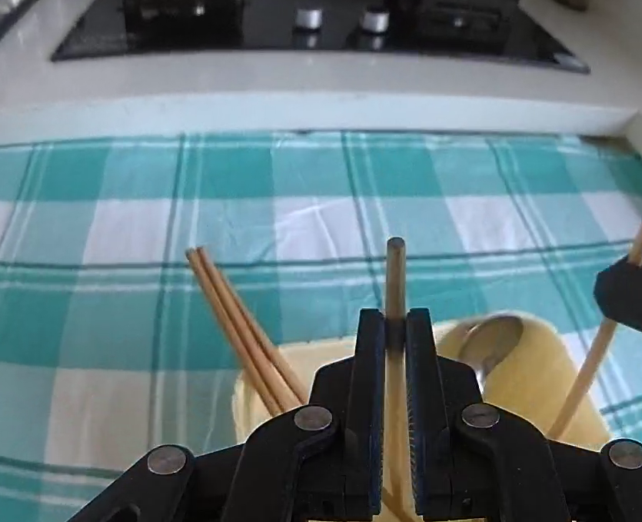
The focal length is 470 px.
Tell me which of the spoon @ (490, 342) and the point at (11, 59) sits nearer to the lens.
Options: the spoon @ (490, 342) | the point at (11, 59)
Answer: the spoon @ (490, 342)
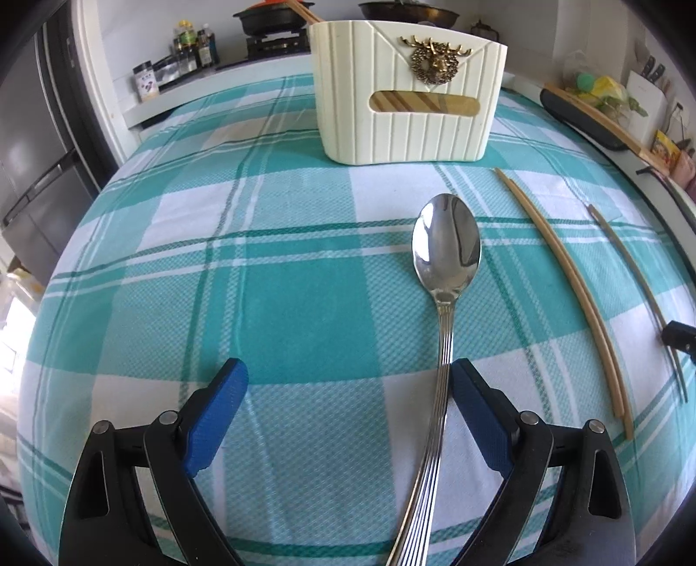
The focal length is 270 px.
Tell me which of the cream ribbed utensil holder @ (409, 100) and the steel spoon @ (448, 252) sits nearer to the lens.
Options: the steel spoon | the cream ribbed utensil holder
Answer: the steel spoon
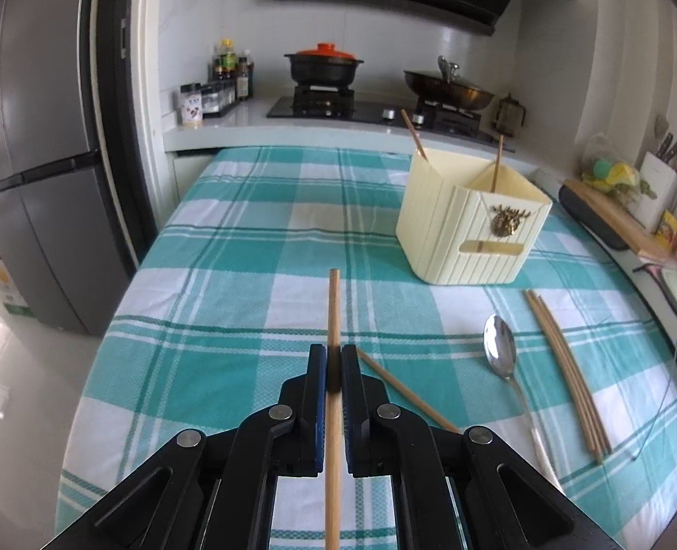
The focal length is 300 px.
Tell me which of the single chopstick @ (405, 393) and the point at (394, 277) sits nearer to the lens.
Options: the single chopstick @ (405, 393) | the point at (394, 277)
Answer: the single chopstick @ (405, 393)
